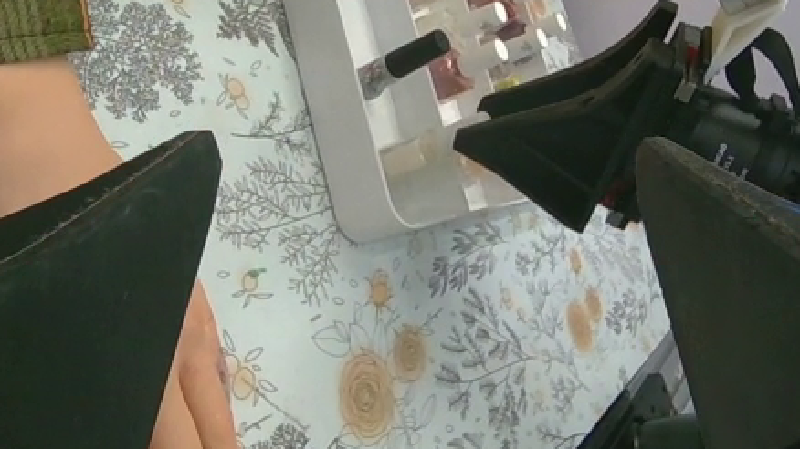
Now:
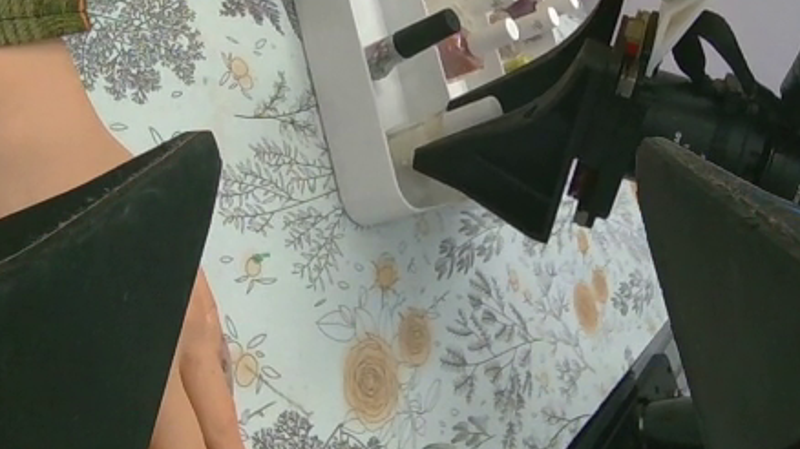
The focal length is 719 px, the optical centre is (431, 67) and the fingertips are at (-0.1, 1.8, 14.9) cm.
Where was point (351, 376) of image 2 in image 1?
[346, 391]
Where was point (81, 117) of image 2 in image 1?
[84, 132]
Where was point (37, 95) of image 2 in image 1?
[43, 110]
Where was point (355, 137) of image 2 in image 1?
[349, 156]
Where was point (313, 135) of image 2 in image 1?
[307, 154]
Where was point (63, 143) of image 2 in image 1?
[67, 155]
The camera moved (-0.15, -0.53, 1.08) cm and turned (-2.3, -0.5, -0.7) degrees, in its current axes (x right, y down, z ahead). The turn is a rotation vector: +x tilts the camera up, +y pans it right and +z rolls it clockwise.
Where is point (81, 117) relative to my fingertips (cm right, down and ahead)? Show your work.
Same point in image 1: (84, 132)
Lens distortion: small
With the camera's turn undone = (84, 132) rotated by (2.3, 0.5, 0.7) degrees = (92, 99)
Shift in y = 99 − 117 = -18 px
Pixels from centre = 99 − 67 = 32 px
Depth = (focal length × move down − pixels from centre × move ahead) / shift = (719 × (-0.53) − 32 × 1.08) / (-18) = (-381.07 − 34.56) / (-18) = -415.63 / (-18) = 23.1 cm
Right of the camera = (x − centre x) × depth / focal length = (81 − 431) × 23.1 / 719 = -11.2 cm
Down from the camera = (y − centre y) × depth / focal length = (117 − 67) × 23.1 / 719 = 1.6 cm
From the fingertips = (right, down, depth) − fingertips = (-11.2, 1.6, 23.1) − (-0.1, 1.8, 14.9) = (-11.1, -0.2, 8.2) cm
Between the fingers? no
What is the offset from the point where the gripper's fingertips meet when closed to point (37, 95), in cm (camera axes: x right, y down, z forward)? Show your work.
Same point in image 1: (43, 110)
Lens distortion: small
With the camera's turn undone = (43, 110) rotated by (2.3, 0.5, 0.7) degrees = (51, 76)
Shift in y = 76 − 95 = -19 px
Pixels from centre = 76 − 67 = 9 px
Depth = (focal length × move down − pixels from centre × move ahead) / shift = (719 × (-0.53) − 9 × 1.08) / (-19) = (-381.07 − 9.72) / (-19) = -390.79 / (-19) = 20.6 cm
Right of the camera = (x − centre x) × depth / focal length = (37 − 431) × 20.6 / 719 = -11.3 cm
Down from the camera = (y − centre y) × depth / focal length = (95 − 67) × 20.6 / 719 = 0.8 cm
From the fingertips = (right, down, depth) − fingertips = (-11.3, 0.8, 20.6) − (-0.1, 1.8, 14.9) = (-11.2, -1.0, 5.7) cm
Between the fingers? no
